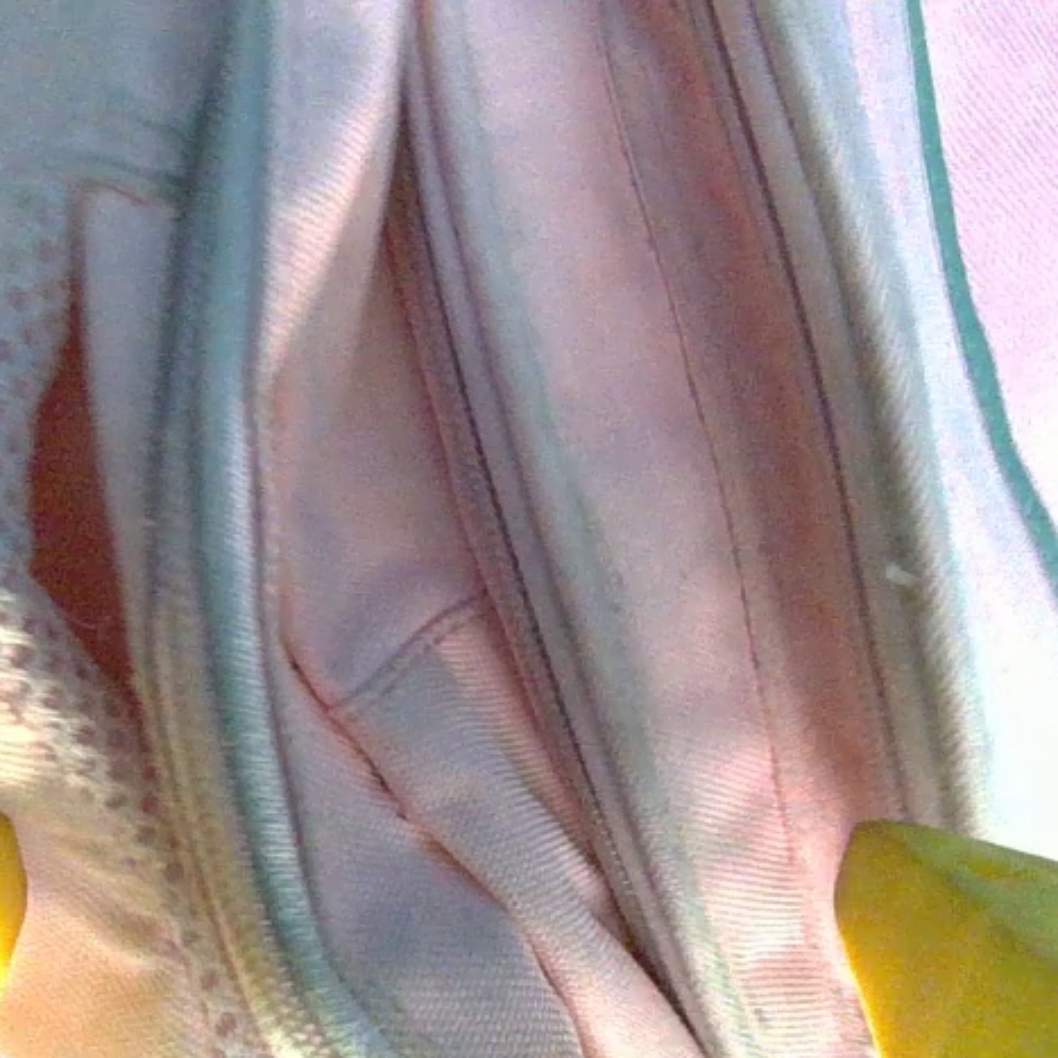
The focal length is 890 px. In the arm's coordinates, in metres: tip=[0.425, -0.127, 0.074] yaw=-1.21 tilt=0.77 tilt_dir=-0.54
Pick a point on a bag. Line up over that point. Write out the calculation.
Bag: pixel (422, 474)
Going straight down, the gripper lands at: (369, 836)
Gap right in the picture ≈ 0.015 m
Gap up in the picture ≈ 0.042 m
Picture right, in the arm's axes = (cos(yaw), sin(yaw)) = (cos(-1.21), sin(-1.21)) = (0.353, -0.936)
Picture up, in the arm's axes = (-sin(yaw), cos(yaw)) = (0.936, 0.353)
Move = gap right × picture right + gap up × picture up = 0.015 × (0.353, -0.936) + 0.042 × (0.936, 0.353) = (0.045, 0.001) m
Target = tip + move = (0.425, -0.127) + (0.045, 0.001) = (0.470, -0.126) m
Length of the move = √(0.045² + 0.001²) = 0.045 m
Lined up to begin with (within 0.02 m)? 0.045 ≥ 0.02, so no
